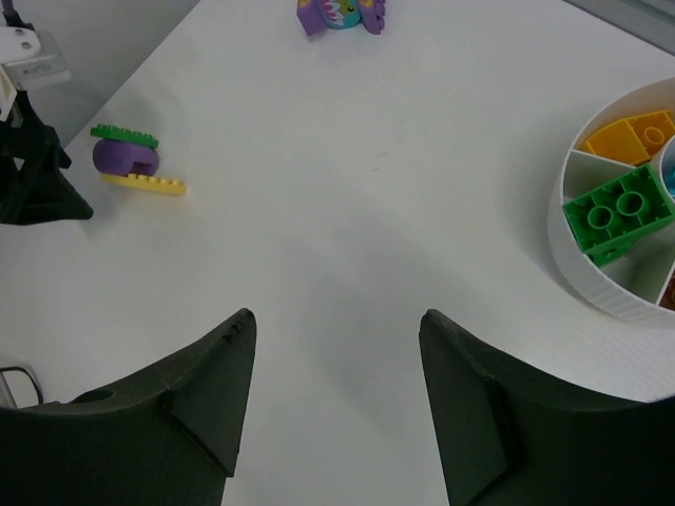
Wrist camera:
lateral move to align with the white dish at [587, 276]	right 15.3cm
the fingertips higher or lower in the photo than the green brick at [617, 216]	lower
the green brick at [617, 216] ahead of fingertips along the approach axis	8.3cm
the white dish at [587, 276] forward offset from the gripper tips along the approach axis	7.6cm
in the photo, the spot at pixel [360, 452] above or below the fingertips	below
